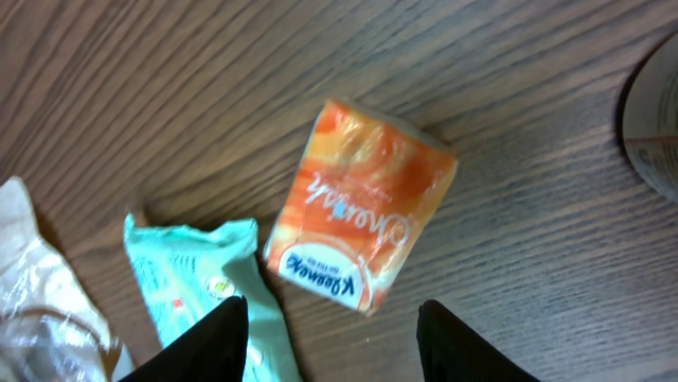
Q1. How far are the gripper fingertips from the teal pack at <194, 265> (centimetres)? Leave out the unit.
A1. 7.7

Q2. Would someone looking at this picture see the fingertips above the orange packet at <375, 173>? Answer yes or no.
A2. No

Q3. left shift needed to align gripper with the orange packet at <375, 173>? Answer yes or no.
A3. No

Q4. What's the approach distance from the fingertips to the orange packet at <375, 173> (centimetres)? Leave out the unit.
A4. 4.3

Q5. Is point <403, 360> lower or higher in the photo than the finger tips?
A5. Lower

